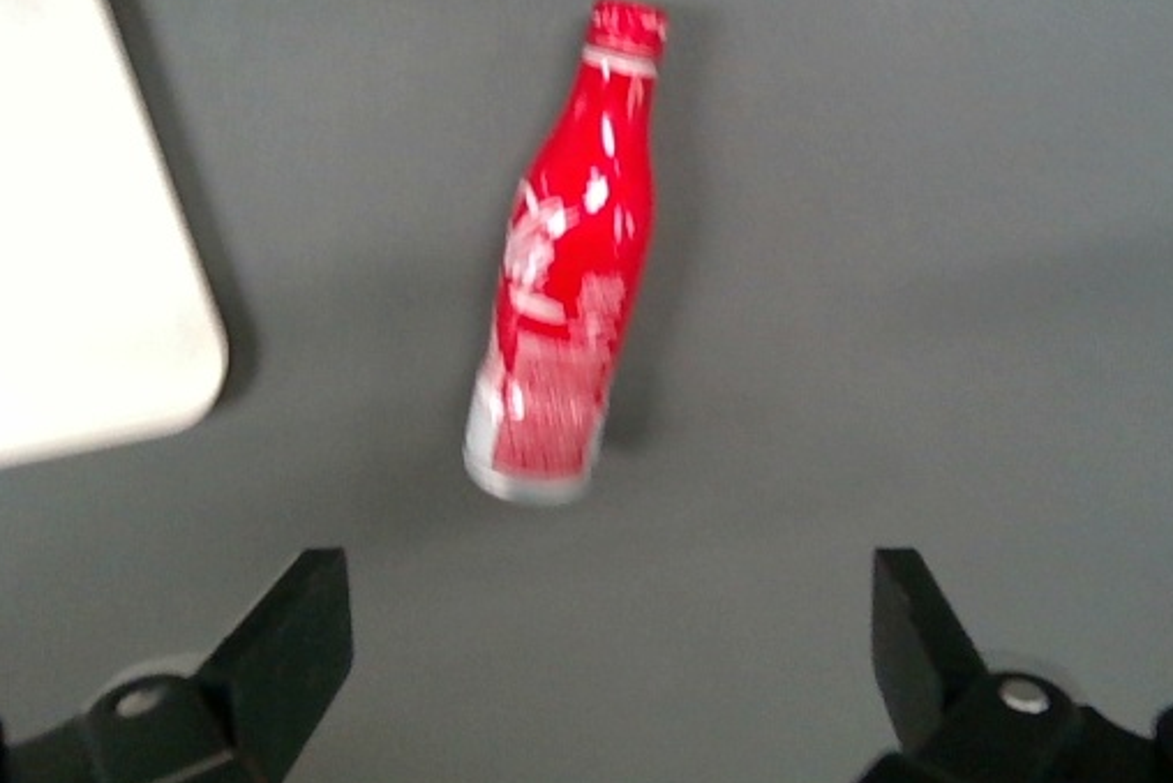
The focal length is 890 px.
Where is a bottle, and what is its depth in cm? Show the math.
Pixel: (566, 259)
Opposite edges: (514, 501), (634, 2)
Span in pixels = sqrt((634 - 514)^2 + (501 - 2)^2) = 513 px
Physical span ≈ 18.7 cm
Depth = focal length * physical span / span in pixels = 890 * 18.7 / 513 = 32.4 cm
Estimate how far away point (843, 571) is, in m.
0.402
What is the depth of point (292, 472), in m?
0.391
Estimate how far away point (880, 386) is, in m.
0.381
